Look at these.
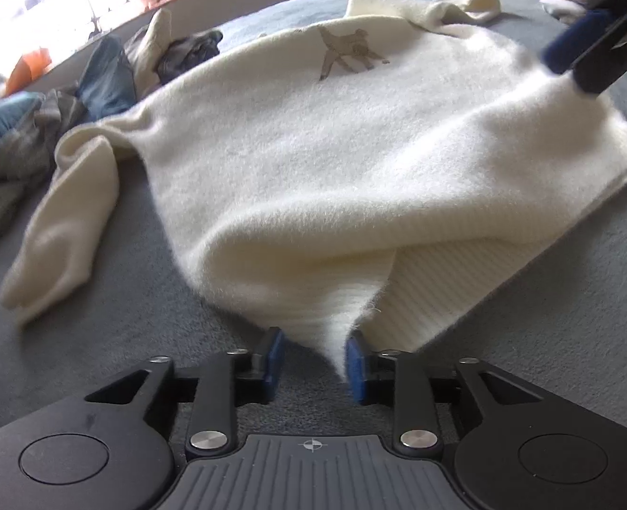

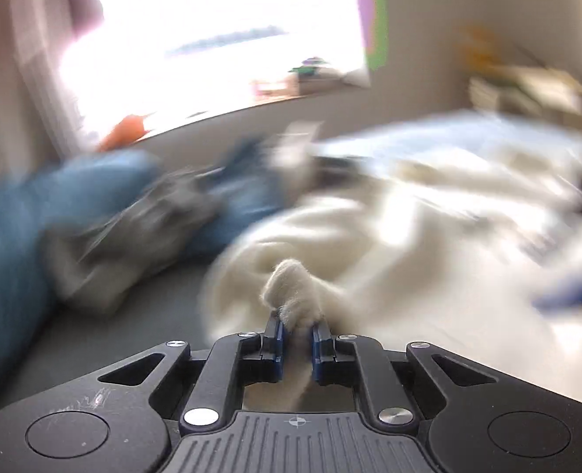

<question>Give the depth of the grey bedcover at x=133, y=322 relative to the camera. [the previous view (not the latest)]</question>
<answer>around 22.0 centimetres</answer>
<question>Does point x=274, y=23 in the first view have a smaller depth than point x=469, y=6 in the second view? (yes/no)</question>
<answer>yes</answer>
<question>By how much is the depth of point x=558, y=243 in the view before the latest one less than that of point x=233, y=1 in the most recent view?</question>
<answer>169.2 centimetres</answer>
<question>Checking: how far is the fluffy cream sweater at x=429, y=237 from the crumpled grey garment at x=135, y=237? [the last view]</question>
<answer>around 39.1 centimetres</answer>
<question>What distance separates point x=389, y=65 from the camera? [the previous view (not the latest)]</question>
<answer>around 36.1 centimetres</answer>
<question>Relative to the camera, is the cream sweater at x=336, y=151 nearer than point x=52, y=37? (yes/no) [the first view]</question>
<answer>yes</answer>
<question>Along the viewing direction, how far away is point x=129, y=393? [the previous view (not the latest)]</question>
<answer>around 7.9 centimetres</answer>
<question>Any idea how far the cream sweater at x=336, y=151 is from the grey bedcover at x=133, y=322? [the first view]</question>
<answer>around 19.7 centimetres</answer>
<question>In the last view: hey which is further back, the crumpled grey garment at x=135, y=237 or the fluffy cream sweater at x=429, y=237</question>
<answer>the crumpled grey garment</answer>
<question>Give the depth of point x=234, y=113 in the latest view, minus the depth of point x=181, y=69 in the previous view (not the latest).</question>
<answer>107.5 centimetres</answer>
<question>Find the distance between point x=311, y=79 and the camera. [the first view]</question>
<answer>around 35.2 centimetres</answer>
